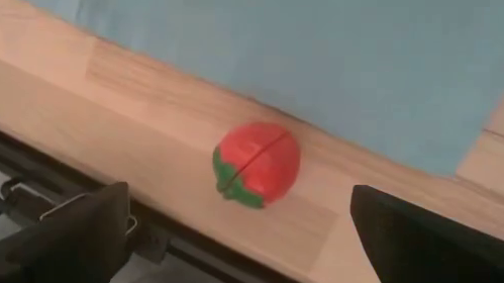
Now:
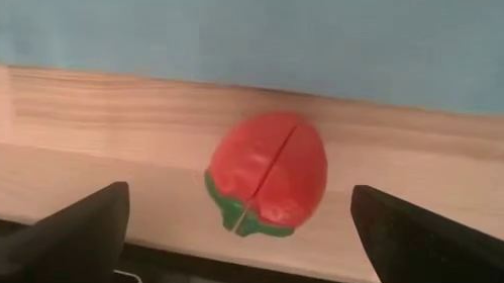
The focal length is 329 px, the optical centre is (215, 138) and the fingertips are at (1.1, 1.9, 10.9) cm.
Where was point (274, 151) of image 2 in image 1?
[266, 143]
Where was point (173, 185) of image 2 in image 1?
[183, 159]
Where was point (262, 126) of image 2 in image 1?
[262, 128]
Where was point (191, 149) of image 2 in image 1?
[205, 133]
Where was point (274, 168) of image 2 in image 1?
[263, 154]
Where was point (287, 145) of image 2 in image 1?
[276, 143]
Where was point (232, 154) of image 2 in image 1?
[237, 138]
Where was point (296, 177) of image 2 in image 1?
[277, 166]
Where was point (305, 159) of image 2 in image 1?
[285, 156]
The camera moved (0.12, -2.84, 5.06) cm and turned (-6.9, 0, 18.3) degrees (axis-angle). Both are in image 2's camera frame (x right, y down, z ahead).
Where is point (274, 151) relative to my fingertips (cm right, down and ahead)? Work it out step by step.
Same point in image 1: (266, 143)
Lens distortion: small
Without the rotation = (266, 143) rotated by (6.9, 0, -18.3) degrees = (259, 87)
Shift in y = 87 − 151 = -64 px
Pixels from centre = 87 − 138 = -51 px
Depth = (focal length × move down − pixels from centre × move ahead) ÷ shift = (329 × (-2.84) − (-51) × 5.06) ÷ (-64) = (-934.36 − (-258.06)) ÷ (-64) = -676.3 ÷ (-64) = 10.6 cm
Right of the camera = (x − centre x) × depth ÷ focal length = (274 − 215) × 10.6 ÷ 329 = 1.9 cm
Down from the camera = (y − centre y) × depth ÷ focal length = (151 − 138) × 10.6 ÷ 329 = 0.4 cm
From the fingertips = (right, down, depth) − fingertips = (1.9, 0.4, 10.6) − (1.1, 1.9, 10.9) = (0.8, -1.5, -0.3) cm
Between the fingers? maybe
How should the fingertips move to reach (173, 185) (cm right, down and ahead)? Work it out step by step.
Same point in image 1: (183, 159)
Lens distortion: small
Without the rotation = (183, 159) rotated by (6.9, 0, -18.3) degrees = (185, 129)
Shift in y = 129 − 185 = -56 px
Pixels from centre = 129 − 138 = -9 px
Depth = (focal length × move down − pixels from centre × move ahead) ÷ shift = (329 × (-2.84) − (-9) × 5.06) ÷ (-56) = (-934.36 − (-45.54)) ÷ (-56) = -888.82 ÷ (-56) = 15.9 cm
Right of the camera = (x − centre x) × depth ÷ focal length = (173 − 215) × 15.9 ÷ 329 = -2.0 cm
Down from the camera = (y − centre y) × depth ÷ focal length = (185 − 138) × 15.9 ÷ 329 = 2.3 cm
From the fingertips = (right, down, depth) − fingertips = (-2.0, 2.3, 15.9) − (1.1, 1.9, 10.9) = (-3.1, 0.4, 5.0) cm
Between the fingers? no
